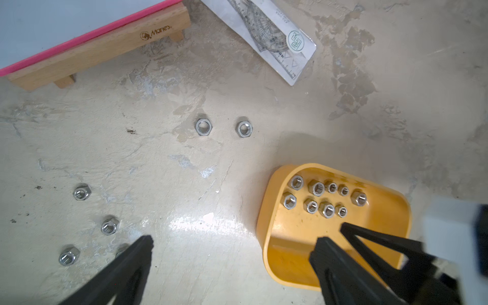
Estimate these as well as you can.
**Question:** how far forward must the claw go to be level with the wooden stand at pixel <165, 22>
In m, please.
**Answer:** 0.168 m

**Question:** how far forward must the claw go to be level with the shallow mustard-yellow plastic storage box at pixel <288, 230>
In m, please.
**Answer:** 0.143 m

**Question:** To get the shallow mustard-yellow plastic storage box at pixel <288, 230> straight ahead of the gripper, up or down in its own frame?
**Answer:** Down

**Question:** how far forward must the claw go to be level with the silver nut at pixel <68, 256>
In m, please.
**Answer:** 0.080 m

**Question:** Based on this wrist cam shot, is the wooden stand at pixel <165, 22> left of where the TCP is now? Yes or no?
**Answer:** Yes

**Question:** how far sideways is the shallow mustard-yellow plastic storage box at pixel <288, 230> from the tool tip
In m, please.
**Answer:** Right: 0.091 m

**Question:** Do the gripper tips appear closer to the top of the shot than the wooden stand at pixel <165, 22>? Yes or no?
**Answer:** No

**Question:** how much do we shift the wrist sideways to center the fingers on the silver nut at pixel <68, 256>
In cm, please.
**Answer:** Left: 22.5 cm

